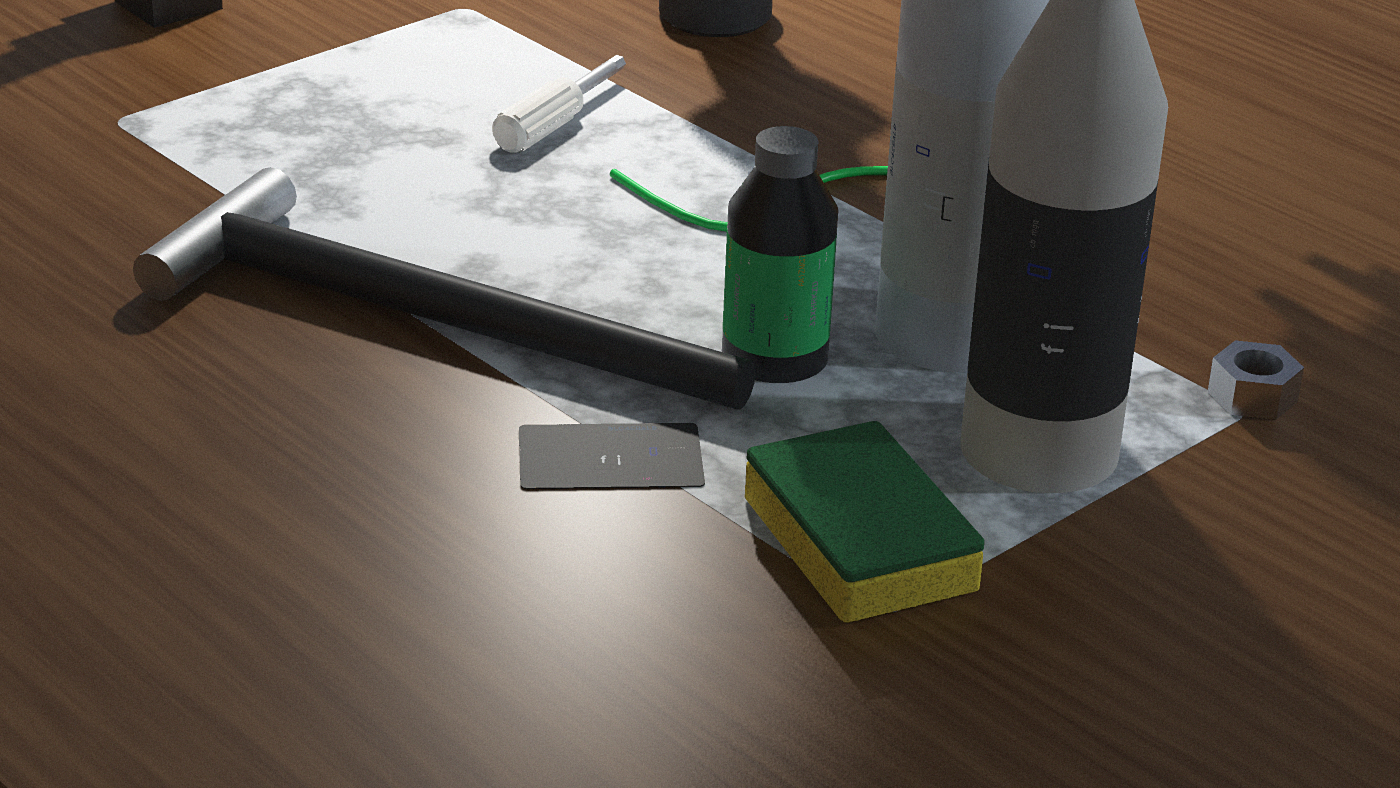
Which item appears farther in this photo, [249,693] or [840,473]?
[840,473]

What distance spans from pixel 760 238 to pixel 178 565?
1.042ft

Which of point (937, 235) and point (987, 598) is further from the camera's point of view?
point (937, 235)

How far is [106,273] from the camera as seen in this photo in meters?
1.396

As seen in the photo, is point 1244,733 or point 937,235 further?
point 937,235

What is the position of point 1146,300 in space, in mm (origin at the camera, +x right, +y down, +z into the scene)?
(235, -49, 1409)

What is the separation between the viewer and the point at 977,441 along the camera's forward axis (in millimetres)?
1258

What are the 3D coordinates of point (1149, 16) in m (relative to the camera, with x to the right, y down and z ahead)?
(0.289, -0.243, 1.720)

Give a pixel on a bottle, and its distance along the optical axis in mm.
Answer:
(781, 260), 1288 mm

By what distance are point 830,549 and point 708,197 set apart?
0.379m

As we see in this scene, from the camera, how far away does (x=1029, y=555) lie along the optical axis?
3.966ft

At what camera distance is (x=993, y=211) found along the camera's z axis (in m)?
1.200

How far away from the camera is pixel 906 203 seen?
4.284ft

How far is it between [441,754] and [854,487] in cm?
23.6

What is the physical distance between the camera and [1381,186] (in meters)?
1.529

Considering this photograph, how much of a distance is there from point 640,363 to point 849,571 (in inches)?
8.15

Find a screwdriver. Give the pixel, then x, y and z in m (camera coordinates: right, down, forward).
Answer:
[548, 108], at (-0.087, -0.164, 1.532)

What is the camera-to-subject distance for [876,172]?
151.5 cm

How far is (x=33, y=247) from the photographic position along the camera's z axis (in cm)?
141.6
